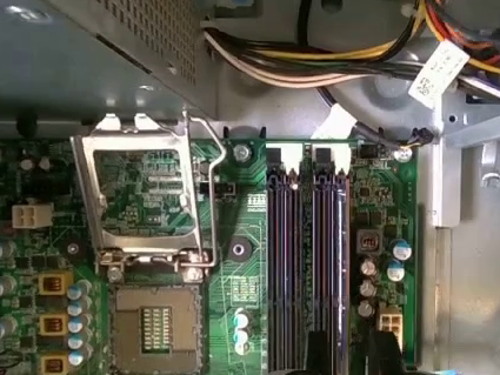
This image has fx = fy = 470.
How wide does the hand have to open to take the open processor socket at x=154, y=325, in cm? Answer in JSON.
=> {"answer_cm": 3.9}
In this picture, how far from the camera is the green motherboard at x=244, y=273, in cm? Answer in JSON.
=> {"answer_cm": 21.0}
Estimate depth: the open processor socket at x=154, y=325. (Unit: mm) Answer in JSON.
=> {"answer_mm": 210}
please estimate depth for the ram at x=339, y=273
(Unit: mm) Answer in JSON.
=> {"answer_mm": 198}
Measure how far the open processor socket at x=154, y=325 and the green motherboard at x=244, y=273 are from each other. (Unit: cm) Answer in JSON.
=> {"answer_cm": 4.7}
